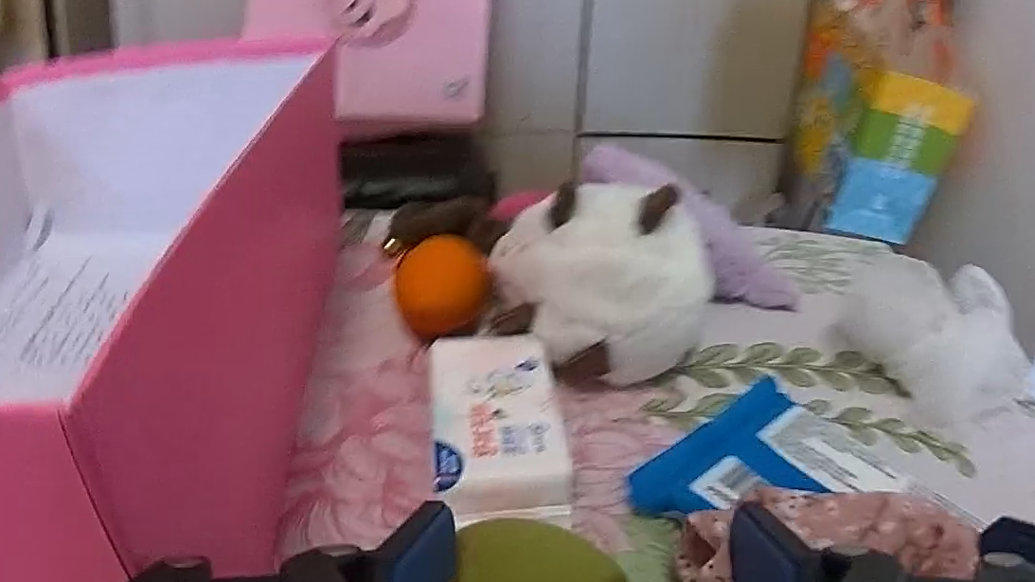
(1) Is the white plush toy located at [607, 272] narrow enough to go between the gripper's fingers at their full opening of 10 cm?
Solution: yes
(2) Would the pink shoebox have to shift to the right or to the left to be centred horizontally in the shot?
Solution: right
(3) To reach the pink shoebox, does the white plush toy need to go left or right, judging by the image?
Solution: left
